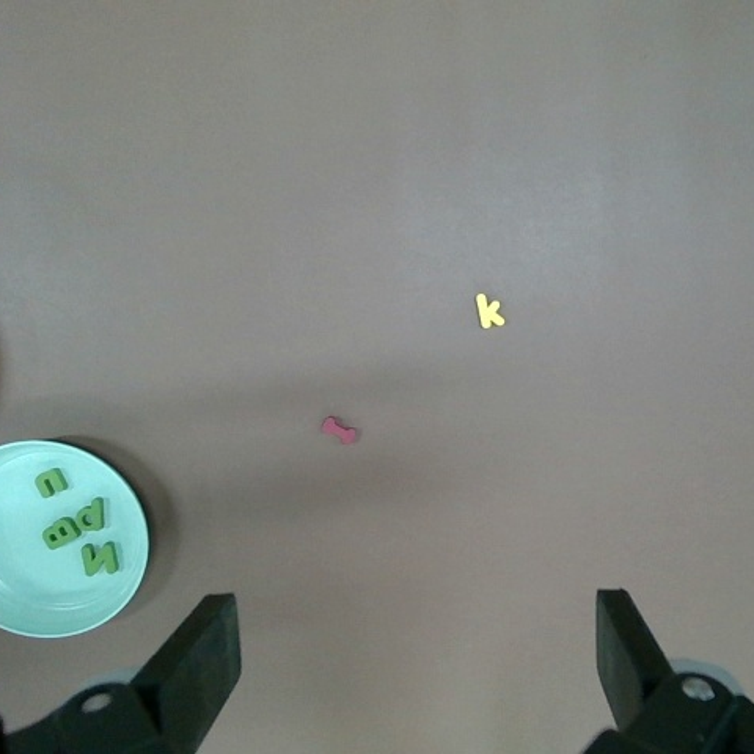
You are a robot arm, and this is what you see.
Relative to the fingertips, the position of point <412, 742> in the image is lower.
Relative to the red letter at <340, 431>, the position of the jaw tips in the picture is lower.
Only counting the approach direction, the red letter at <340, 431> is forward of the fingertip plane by 17.0 inches.
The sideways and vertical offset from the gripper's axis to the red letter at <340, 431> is 4.0 inches to the left and 1.6 inches down.
